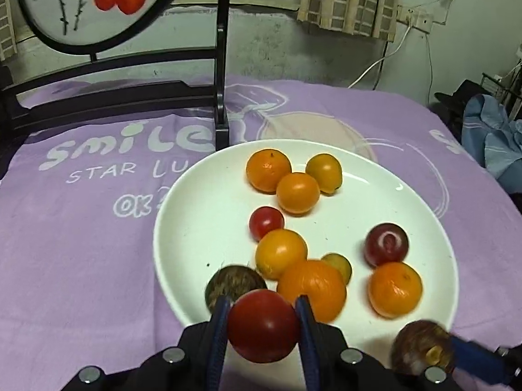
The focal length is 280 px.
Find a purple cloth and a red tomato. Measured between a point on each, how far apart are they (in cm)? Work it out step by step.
Purple cloth: at (31, 252), depth ~ 19.9 cm
Red tomato: at (263, 325), depth ~ 10.2 cm
Offset across the image ~ 21.4 cm
Depth offset = 19.9 - 10.2 = 9.7 cm
Total distance = sqrt(offset across the image**2 + depth offset**2) = sqrt(21.4**2 + 9.7**2) = 23.5 cm
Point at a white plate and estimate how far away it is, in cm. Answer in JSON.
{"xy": [192, 233], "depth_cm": 22.6}
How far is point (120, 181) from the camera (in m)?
0.266
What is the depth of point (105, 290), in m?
0.190
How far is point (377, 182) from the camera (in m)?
0.285
